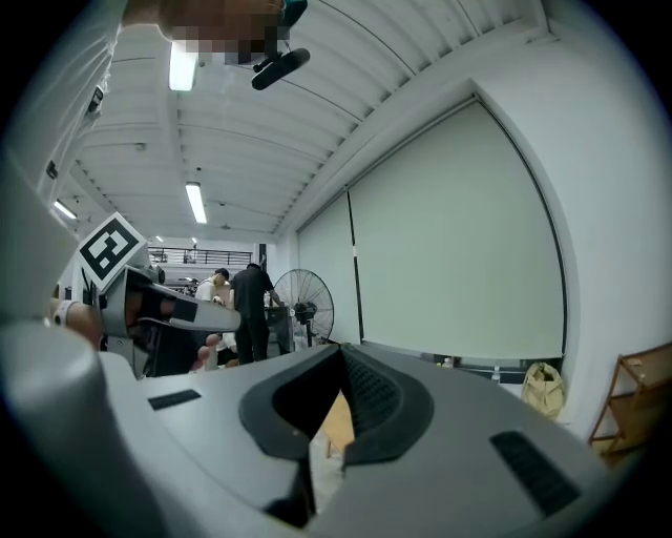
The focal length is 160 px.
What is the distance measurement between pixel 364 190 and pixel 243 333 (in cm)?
217.9

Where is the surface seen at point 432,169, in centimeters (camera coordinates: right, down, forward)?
(79.0, -82.7, 110.5)

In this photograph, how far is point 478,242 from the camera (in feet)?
2.827

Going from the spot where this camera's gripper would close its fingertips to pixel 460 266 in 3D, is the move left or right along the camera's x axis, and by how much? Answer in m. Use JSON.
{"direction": "right", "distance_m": 0.867}

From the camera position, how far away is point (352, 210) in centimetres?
193.4

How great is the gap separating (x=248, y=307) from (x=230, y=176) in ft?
6.146

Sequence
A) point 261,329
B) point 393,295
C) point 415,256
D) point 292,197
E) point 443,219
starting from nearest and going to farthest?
point 443,219 < point 415,256 < point 393,295 < point 261,329 < point 292,197

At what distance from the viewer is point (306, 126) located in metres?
1.401

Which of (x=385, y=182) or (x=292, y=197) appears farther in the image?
(x=292, y=197)

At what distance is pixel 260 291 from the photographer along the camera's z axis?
1.783 m

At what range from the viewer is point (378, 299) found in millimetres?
1564

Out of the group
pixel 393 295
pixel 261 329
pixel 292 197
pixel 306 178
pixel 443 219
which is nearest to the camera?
pixel 443 219

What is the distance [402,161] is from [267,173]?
1832mm

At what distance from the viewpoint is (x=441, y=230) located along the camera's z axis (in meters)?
1.077

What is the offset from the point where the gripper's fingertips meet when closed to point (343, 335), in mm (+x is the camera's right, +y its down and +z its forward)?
(77, 837, 1871)

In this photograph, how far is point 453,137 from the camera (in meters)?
0.911

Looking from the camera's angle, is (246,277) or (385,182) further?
(246,277)

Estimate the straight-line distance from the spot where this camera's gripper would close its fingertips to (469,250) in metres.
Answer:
1.225

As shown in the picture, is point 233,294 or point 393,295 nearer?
point 393,295

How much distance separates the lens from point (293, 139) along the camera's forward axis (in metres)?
1.535

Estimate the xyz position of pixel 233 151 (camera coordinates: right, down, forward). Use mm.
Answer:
(-1292, -1427, 1490)

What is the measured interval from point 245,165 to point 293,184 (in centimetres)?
80.1

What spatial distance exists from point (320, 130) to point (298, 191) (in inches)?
47.57

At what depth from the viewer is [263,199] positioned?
2576 mm

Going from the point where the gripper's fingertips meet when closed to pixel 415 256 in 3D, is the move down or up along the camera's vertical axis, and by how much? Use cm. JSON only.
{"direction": "up", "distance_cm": 14.3}

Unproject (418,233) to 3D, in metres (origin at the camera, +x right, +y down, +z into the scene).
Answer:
(0.668, -0.283, 1.234)

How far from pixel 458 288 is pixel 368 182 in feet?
4.790
